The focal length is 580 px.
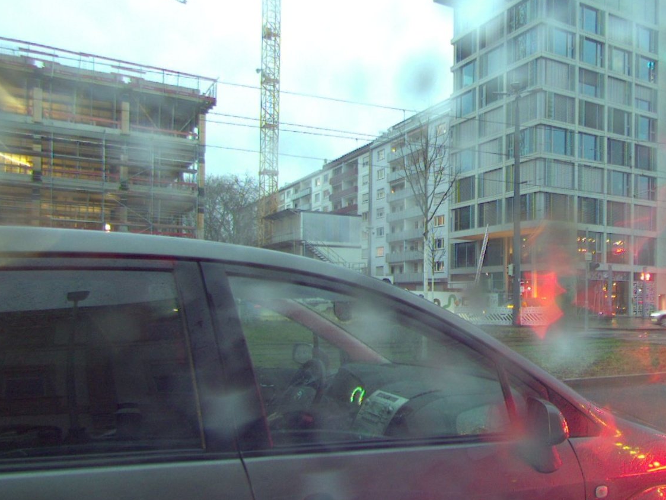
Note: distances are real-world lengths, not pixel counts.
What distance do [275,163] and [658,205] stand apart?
42736 mm

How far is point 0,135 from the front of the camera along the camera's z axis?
139ft

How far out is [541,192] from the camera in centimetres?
5465

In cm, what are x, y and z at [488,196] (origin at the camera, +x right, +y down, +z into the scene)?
(1644, -530, 6046)

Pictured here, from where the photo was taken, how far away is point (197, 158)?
45.7 m

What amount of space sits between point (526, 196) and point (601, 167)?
31.0 feet

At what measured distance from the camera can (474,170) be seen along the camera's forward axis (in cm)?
6256

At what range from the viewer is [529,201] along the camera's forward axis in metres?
54.8

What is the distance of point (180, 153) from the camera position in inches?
1859

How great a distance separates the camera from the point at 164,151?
1836 inches

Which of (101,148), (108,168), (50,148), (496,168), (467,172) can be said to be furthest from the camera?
(467,172)

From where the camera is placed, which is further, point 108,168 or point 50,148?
point 108,168

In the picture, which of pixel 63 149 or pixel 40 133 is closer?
pixel 40 133

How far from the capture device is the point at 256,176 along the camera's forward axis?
224 ft

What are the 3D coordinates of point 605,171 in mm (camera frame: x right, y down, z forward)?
(28085, -7809, 58584)

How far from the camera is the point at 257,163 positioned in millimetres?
68445

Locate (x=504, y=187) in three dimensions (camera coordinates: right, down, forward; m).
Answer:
(17.33, -6.03, 58.12)

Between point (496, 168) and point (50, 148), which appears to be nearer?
point (50, 148)

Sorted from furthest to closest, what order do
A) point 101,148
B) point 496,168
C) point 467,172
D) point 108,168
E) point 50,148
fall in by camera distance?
1. point 467,172
2. point 496,168
3. point 108,168
4. point 50,148
5. point 101,148

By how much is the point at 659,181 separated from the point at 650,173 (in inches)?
50.1

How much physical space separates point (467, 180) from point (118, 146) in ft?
120

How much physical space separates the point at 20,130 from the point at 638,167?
5719cm

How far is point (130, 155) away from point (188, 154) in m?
4.70
